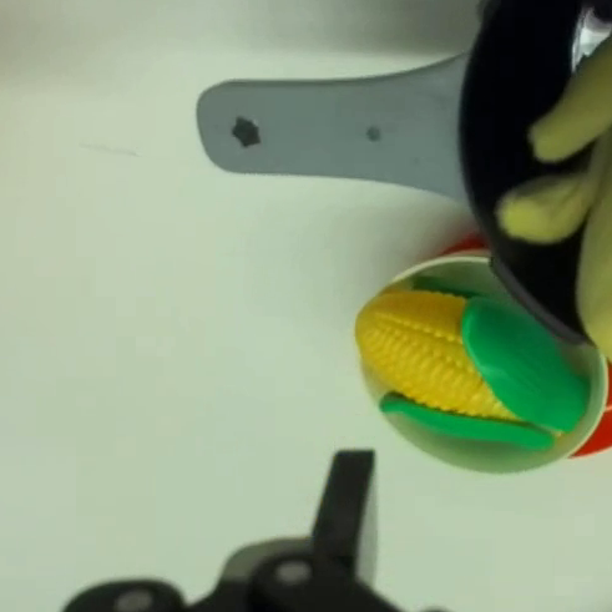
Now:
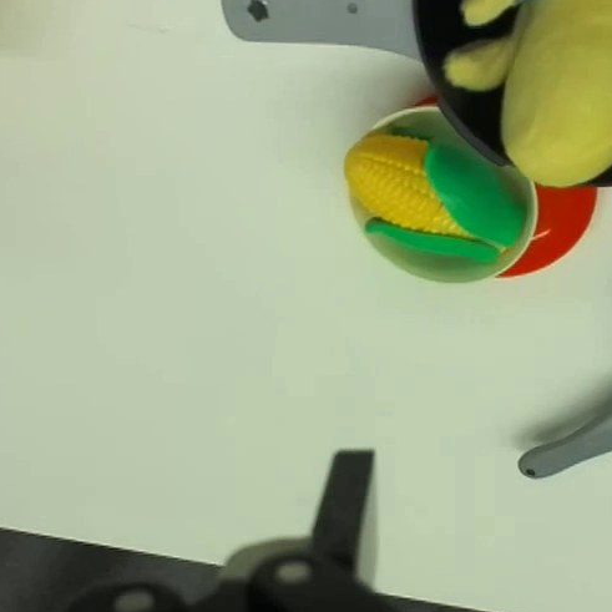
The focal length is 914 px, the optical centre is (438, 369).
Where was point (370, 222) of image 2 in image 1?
[388, 397]
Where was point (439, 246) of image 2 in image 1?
[476, 430]
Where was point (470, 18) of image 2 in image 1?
[542, 150]
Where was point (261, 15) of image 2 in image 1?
[249, 139]
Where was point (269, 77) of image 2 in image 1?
[264, 211]
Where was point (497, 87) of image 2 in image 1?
[570, 240]
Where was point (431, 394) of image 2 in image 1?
[454, 590]
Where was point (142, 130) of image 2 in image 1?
[106, 269]
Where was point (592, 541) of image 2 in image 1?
out of view
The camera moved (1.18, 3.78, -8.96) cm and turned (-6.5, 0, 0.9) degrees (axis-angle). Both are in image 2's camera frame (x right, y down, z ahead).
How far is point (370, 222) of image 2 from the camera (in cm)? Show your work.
In image 1: (388, 397)
Lens distortion: small
With the camera's turn undone = (388, 397) rotated by (6.5, 0, -0.9) degrees = (387, 294)
Parallax in y = 294 - 222 = 72 px
Pixels from centre = 294 - 369 = -75 px
Depth = (focal length × move down - pixels from centre × move ahead) / parallax = (914 × 3.78 - (-75) × (-8.96)) / 72 = (3454.92 - 672) / 72 = 2782.92 / 72 = 38.7 cm
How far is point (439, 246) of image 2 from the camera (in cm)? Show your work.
In image 1: (476, 430)
Lens distortion: small
With the camera's turn undone = (476, 430) rotated by (6.5, 0, -0.9) degrees = (476, 326)
Parallax in y = 326 - 246 = 80 px
Pixels from centre = 326 - 369 = -43 px
Depth = (focal length × move down - pixels from centre × move ahead) / parallax = (914 × 3.78 - (-43) × (-8.96)) / 80 = (3454.92 - 385.28) / 80 = 3069.64 / 80 = 38.4 cm
